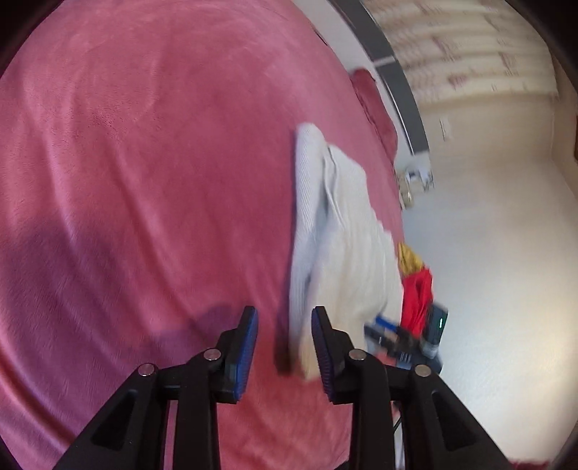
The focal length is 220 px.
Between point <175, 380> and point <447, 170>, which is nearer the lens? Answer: point <175, 380>
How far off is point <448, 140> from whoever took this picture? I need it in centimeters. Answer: 128
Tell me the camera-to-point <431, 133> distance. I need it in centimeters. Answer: 128
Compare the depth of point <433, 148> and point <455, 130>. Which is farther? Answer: point <433, 148>
